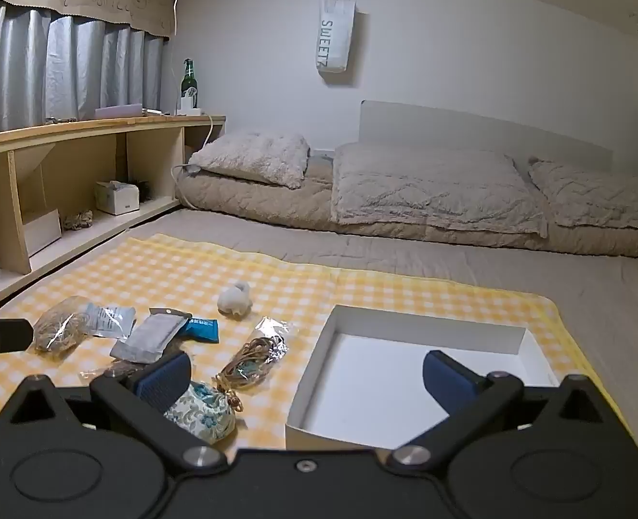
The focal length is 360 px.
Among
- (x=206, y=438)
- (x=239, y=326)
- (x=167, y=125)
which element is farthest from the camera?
(x=167, y=125)

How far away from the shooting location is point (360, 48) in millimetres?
1220

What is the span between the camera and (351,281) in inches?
29.16

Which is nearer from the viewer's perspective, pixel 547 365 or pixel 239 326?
pixel 547 365

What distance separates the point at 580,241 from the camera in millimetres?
953

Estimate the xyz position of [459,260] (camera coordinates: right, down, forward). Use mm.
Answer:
(368, 3, 890)

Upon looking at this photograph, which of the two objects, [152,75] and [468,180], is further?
[152,75]

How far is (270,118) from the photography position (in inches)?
54.25

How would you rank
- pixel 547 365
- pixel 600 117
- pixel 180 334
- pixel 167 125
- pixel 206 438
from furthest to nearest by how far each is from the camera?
1. pixel 600 117
2. pixel 167 125
3. pixel 180 334
4. pixel 547 365
5. pixel 206 438

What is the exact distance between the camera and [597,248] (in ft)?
3.111

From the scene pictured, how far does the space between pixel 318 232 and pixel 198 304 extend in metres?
0.518

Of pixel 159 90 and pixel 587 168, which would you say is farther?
pixel 159 90

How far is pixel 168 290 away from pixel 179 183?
61.1 centimetres

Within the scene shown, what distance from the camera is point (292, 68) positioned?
1.289 metres

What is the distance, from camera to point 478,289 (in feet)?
2.353

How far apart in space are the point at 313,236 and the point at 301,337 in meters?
0.498

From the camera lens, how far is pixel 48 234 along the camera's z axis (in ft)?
2.241

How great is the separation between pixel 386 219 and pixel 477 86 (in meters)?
0.725

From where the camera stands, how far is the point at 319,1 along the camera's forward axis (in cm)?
116.3

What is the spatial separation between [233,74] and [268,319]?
3.930ft

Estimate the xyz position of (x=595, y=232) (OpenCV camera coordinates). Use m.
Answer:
(0.938, -0.095, 0.944)

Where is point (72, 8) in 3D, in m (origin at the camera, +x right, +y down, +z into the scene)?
(-0.776, -0.805, 0.719)

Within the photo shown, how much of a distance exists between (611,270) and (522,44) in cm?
93.8
